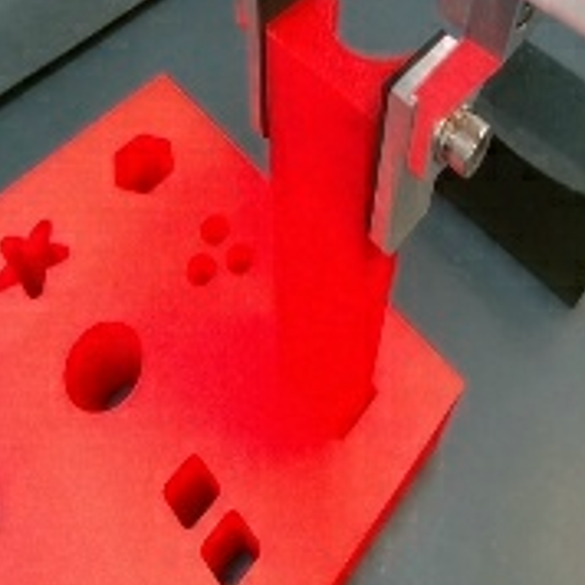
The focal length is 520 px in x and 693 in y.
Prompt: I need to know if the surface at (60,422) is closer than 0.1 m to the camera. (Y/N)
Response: N

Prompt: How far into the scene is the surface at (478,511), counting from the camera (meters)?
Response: Around 0.255 m.

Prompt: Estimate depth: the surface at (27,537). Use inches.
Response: Somewhere near 8.1 in.

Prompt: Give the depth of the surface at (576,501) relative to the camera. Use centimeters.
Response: Maybe 25.6 cm.

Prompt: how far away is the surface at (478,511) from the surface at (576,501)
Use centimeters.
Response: Best guess: 5.0 cm.

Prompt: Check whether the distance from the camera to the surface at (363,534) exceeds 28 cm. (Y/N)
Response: N

